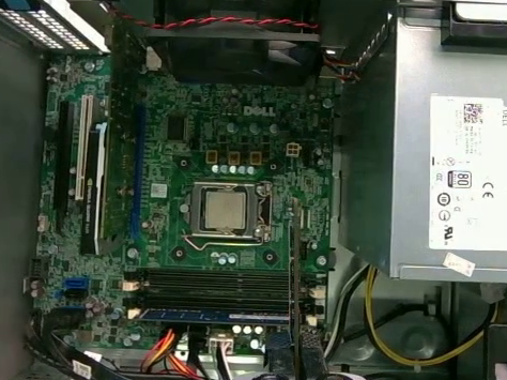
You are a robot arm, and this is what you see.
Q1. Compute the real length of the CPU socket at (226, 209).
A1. Around 6.8 centimeters long.

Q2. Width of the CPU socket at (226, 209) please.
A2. Close to 4.6 centimeters.

